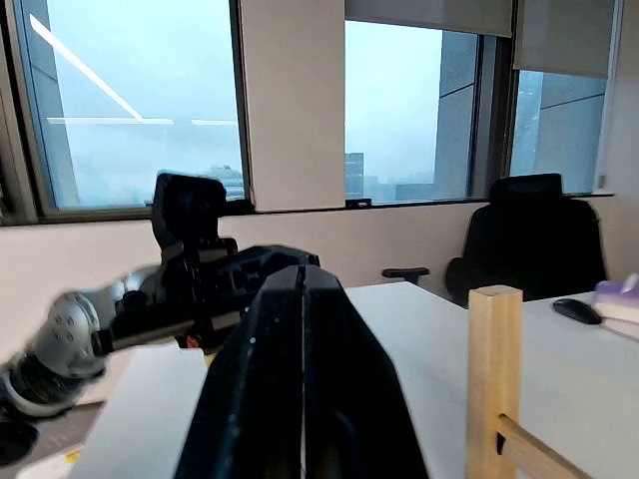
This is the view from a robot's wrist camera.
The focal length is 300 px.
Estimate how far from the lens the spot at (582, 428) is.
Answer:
Looks like 0.360 m.
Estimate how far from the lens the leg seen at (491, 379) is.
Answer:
Looks like 0.216 m.
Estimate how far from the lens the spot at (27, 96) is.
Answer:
Looks like 1.219 m.
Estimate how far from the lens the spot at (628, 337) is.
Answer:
Looks like 0.550 m.
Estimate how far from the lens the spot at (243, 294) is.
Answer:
Looks like 0.204 m.
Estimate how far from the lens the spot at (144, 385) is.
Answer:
Looks like 0.513 m.
